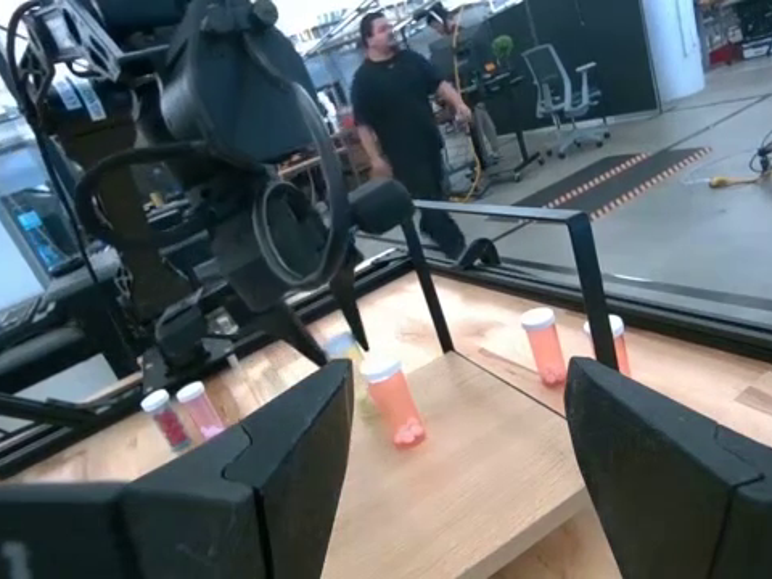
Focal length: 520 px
Which half of the picture (right or left) would you mask so that the small bottle at 547,354 stays visible?
[A] right [B] left
[B] left
Which vertical line of a 3x3 composition grid lies farther from the white cap at 544,319: left or right?
[A] right [B] left
[B] left
Seen from the wrist camera, should the robot steer its gripper right or left to retreat from the small bottle at 547,354?
[A] right [B] left
[B] left
If each half of the frame held a separate inventory, which half's inventory, right or left, would be missing the white cap at 544,319?
[A] right [B] left
[B] left
